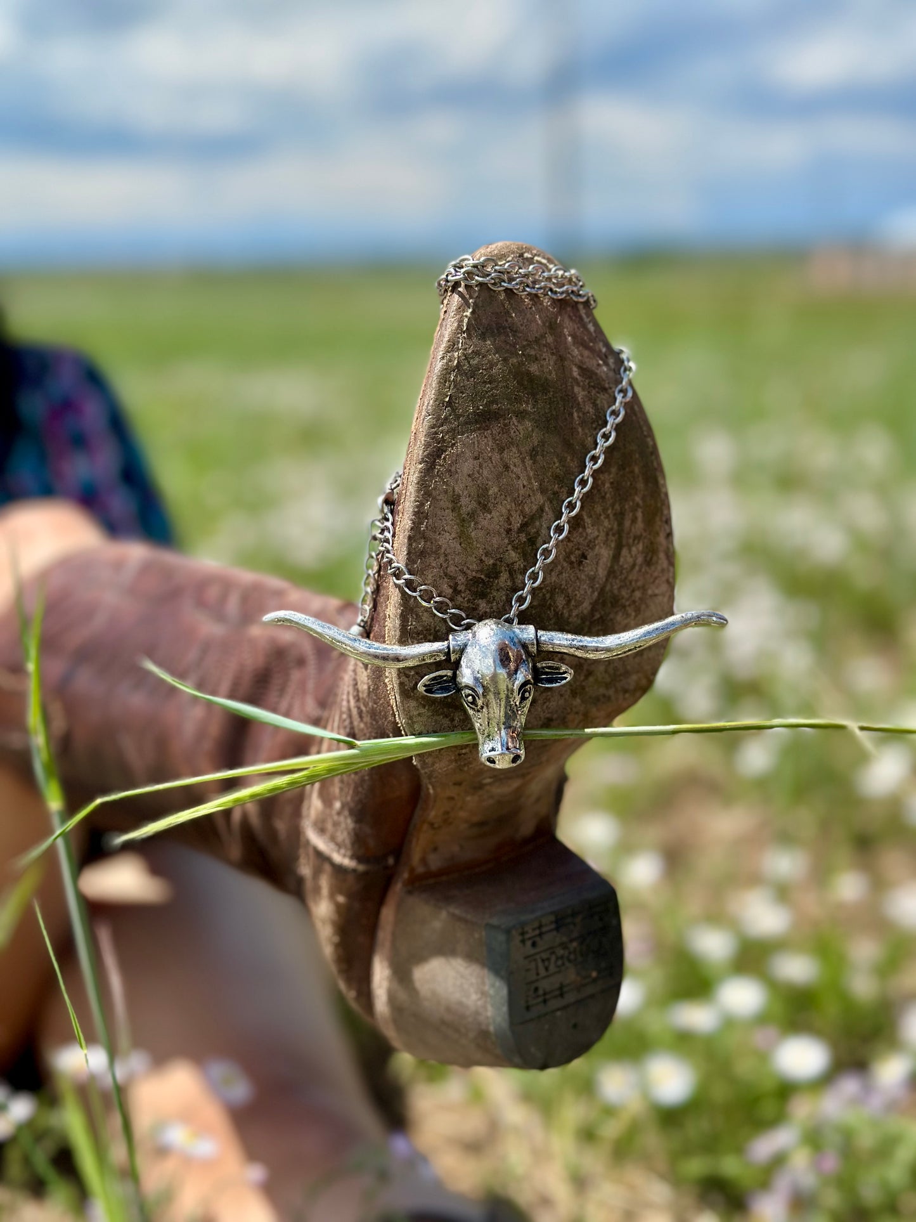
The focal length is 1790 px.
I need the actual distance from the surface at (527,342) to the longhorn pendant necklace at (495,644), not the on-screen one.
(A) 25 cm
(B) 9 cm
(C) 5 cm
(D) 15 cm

(B)

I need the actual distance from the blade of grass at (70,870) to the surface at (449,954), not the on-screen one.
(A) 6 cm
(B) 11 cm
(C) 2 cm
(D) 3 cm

(B)

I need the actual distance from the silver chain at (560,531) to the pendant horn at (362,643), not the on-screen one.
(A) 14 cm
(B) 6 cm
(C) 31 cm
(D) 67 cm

(B)

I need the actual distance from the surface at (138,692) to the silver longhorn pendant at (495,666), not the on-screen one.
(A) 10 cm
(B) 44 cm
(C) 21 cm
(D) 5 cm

(C)

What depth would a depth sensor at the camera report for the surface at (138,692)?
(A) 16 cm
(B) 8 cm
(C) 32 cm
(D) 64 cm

(D)

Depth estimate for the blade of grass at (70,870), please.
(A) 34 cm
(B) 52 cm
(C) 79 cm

(B)

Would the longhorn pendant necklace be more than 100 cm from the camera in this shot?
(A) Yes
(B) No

(B)

